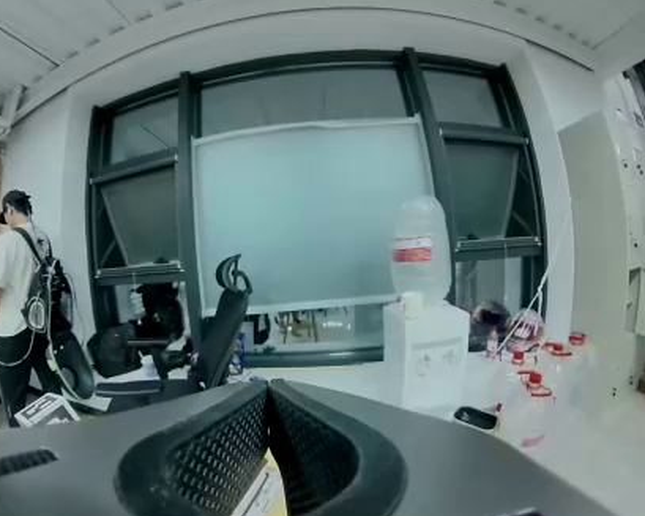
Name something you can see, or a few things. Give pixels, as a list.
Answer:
- person (24, 291)

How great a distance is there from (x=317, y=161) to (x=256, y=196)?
45.7 cm

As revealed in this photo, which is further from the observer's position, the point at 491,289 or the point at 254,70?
the point at 491,289

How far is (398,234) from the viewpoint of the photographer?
104.0cm

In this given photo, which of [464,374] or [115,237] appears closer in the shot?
[464,374]

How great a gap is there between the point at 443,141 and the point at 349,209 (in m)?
0.81

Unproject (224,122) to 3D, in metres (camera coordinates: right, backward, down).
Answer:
(-0.680, -1.519, -1.006)

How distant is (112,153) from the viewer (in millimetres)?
1447

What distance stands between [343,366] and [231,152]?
1590 millimetres

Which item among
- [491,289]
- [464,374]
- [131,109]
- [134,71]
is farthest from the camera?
[491,289]

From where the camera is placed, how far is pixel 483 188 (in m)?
1.67

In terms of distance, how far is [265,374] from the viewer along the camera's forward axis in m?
1.36

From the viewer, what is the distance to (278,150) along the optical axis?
147.6 cm

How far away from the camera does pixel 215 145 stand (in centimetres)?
143.7

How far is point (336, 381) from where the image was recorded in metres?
1.31

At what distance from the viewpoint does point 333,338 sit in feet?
5.35

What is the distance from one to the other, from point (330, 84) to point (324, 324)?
5.659 feet

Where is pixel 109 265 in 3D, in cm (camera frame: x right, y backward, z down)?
(-168.1, -145.0, 5.8)
